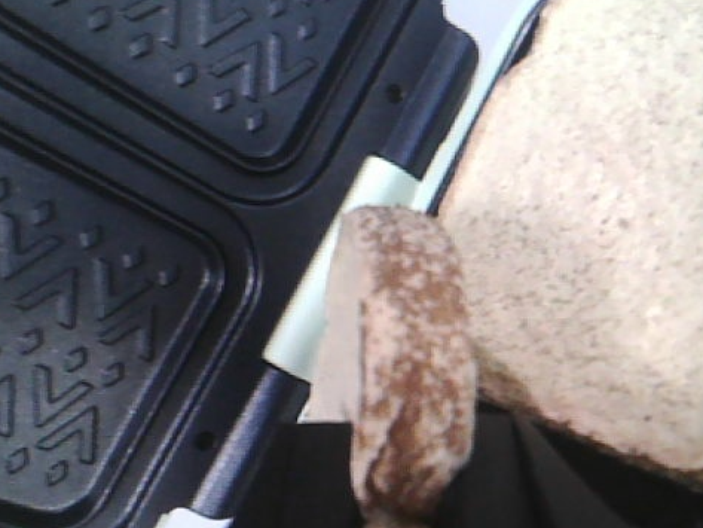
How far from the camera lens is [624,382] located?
14.5 centimetres

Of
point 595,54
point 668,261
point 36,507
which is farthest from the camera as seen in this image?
point 36,507

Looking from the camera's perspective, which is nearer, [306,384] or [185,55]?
[185,55]

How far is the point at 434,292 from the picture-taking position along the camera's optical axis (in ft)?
0.365

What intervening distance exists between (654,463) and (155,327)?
0.148 m

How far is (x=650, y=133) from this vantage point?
170mm

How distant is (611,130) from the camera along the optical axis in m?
0.179

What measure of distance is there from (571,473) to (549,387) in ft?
0.191

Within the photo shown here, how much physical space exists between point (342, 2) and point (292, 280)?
9.0 centimetres

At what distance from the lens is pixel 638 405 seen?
141 mm

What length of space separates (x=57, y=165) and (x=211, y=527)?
0.202 m

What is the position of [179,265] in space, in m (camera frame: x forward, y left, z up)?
(0.226, 0.052, 0.000)

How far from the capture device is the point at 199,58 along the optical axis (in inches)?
8.71

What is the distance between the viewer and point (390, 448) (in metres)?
0.101

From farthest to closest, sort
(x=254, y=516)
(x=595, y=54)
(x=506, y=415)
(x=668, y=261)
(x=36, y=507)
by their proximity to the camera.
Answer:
1. (x=36, y=507)
2. (x=595, y=54)
3. (x=668, y=261)
4. (x=506, y=415)
5. (x=254, y=516)

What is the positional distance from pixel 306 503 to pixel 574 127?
0.423 ft

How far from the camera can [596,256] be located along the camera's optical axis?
0.164 metres

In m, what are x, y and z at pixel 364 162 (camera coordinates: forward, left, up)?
(0.241, -0.004, 0.033)

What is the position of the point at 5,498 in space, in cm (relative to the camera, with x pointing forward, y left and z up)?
(21.4, 9.8, -6.7)

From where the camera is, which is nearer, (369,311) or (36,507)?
(369,311)

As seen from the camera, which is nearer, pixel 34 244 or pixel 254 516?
pixel 254 516

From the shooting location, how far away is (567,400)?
153mm

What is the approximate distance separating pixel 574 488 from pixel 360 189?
0.156 metres
